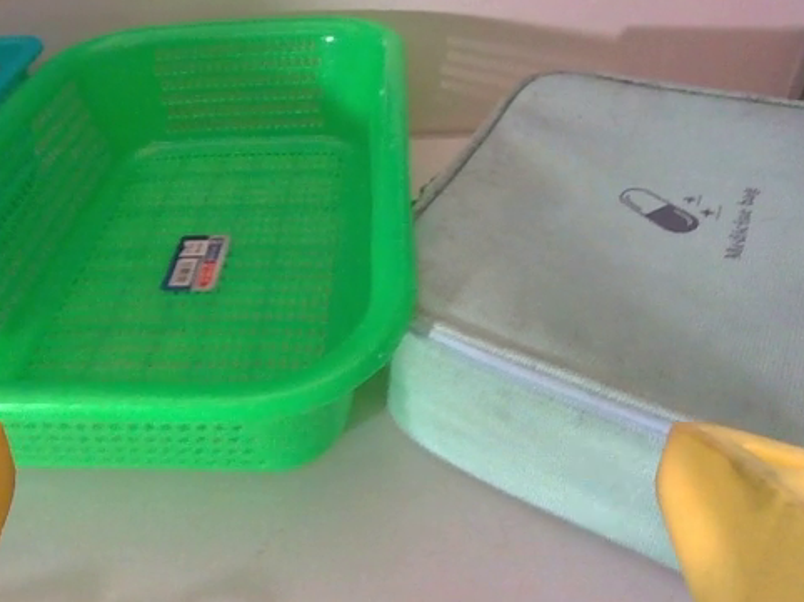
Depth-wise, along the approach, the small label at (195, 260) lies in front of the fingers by 30.0 cm.
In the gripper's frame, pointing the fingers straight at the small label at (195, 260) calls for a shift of 8.8 cm to the left and 14.3 cm down.
